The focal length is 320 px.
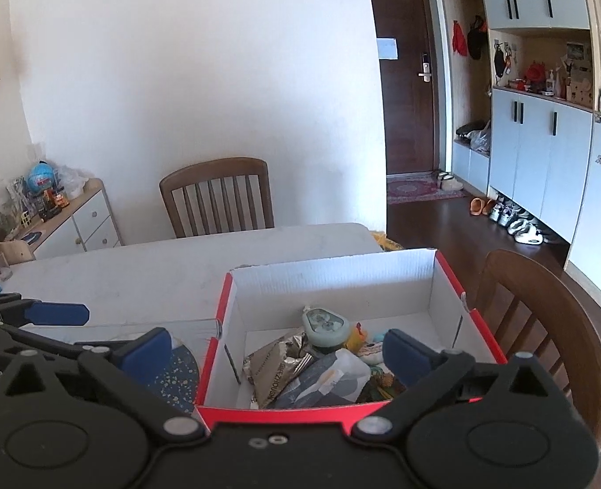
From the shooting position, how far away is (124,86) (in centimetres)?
111.6

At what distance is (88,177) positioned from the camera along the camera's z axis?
1268 mm

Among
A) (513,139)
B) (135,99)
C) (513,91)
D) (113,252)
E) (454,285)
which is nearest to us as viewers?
(454,285)

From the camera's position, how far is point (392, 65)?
257.9 centimetres

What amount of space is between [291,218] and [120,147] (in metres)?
0.837

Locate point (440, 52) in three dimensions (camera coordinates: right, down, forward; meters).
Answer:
(1.279, -1.721, 2.394)

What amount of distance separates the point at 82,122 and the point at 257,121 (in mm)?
797

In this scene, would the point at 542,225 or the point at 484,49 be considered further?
the point at 484,49

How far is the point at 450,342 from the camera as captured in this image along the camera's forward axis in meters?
0.368

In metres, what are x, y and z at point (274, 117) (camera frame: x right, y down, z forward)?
(-0.100, -0.520, 1.272)

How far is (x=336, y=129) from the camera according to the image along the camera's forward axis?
132.3 cm

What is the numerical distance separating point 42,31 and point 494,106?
2833mm

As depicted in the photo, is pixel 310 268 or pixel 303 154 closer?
pixel 310 268

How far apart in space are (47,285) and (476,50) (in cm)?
332.1

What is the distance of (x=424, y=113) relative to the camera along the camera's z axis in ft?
9.255

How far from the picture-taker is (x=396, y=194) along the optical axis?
2725mm

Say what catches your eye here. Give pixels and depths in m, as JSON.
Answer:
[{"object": "dark blue speckled plate", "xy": [178, 372], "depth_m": 0.406}, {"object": "foil snack packet", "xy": [272, 369], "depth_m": 0.350}, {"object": "pale green oval case", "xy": [324, 324], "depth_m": 0.381}, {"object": "grey-blue pouch", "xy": [321, 382], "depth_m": 0.289}]

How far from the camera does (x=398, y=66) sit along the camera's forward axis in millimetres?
2590
